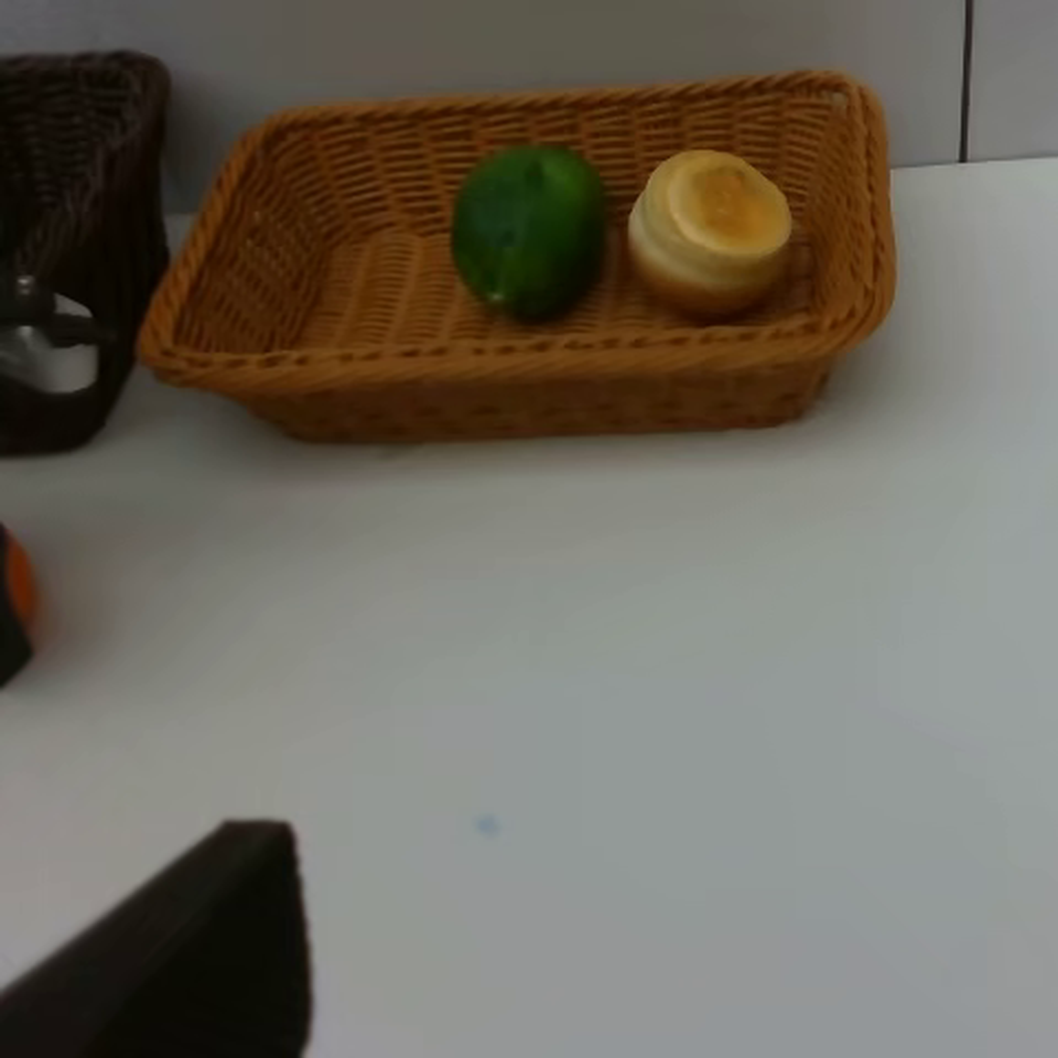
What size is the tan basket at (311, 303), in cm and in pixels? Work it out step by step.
Physical span ≈ 29.2 cm
Opposite edges: (158, 293), (892, 241)
Span in pixels = √((892 − 158)² + (293 − 241)²) = 736 px
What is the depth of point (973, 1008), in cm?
37.6
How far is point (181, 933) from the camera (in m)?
0.096
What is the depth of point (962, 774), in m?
0.427
